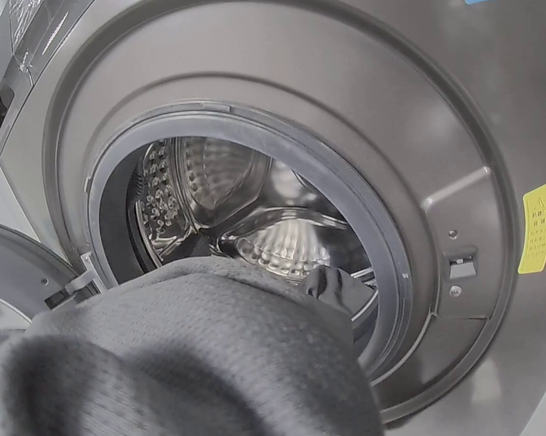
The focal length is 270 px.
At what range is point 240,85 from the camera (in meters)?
0.152

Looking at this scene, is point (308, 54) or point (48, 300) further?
point (48, 300)

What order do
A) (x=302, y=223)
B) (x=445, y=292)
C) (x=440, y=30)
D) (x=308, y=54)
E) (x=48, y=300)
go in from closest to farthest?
1. (x=440, y=30)
2. (x=308, y=54)
3. (x=445, y=292)
4. (x=48, y=300)
5. (x=302, y=223)

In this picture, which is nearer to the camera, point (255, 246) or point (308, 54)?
point (308, 54)

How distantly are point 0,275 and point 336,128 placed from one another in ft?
1.272

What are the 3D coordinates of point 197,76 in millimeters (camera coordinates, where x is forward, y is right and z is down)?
(157, -46, -92)

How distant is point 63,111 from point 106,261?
0.175 metres

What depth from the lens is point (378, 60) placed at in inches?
4.80

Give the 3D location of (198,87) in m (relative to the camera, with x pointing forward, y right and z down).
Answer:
(0.159, -0.046, -0.085)

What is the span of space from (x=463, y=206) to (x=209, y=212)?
1.653ft

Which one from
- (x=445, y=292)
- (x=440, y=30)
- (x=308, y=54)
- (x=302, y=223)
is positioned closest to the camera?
(x=440, y=30)

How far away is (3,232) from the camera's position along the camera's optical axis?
232 millimetres

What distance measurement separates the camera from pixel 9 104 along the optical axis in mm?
212

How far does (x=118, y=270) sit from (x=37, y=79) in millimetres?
233

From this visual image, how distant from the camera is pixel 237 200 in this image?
0.538m

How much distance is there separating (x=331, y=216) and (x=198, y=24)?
39.7cm

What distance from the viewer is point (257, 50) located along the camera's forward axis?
138 millimetres

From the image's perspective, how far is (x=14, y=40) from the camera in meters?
0.154

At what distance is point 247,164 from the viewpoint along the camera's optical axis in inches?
19.21

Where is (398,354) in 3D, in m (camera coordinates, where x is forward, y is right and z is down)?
(0.202, 0.106, 0.110)

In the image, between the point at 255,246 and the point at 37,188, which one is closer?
the point at 37,188

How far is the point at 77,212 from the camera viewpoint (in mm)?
267

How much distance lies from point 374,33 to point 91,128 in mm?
230
